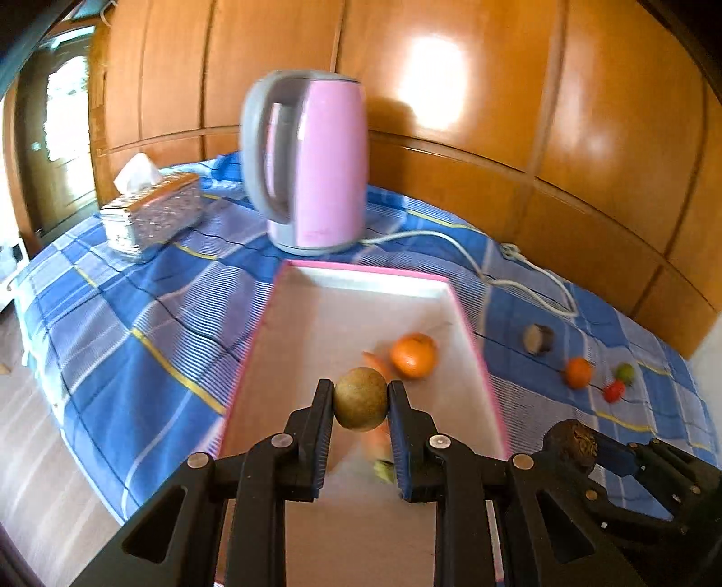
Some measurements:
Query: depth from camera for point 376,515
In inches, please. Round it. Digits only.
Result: 6
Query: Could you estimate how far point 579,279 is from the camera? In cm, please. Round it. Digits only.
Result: 43
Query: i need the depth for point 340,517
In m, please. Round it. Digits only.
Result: 0.14
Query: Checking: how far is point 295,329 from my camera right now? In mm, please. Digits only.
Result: 252
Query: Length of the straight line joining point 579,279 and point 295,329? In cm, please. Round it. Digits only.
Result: 54
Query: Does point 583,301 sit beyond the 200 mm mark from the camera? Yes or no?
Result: yes
